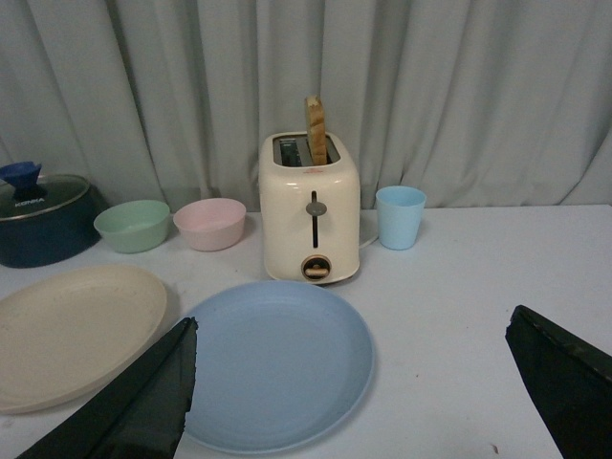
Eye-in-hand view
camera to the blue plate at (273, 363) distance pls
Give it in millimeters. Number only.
419
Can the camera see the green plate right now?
no
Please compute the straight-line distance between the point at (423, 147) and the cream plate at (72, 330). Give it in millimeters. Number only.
586
